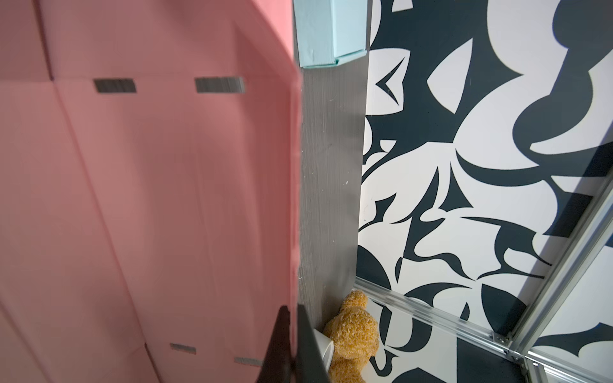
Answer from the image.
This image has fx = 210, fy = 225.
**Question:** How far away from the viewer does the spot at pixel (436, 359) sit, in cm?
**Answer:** I'd estimate 56.8 cm.

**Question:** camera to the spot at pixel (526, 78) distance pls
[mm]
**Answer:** 366 mm or so.

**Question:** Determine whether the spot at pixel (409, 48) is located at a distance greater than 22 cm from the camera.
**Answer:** Yes.

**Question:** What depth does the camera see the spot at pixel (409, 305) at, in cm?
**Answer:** Maybe 67.6 cm.

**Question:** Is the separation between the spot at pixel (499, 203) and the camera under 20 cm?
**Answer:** No.

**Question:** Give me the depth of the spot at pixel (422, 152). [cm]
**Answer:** It's roughly 49.4 cm from the lens.

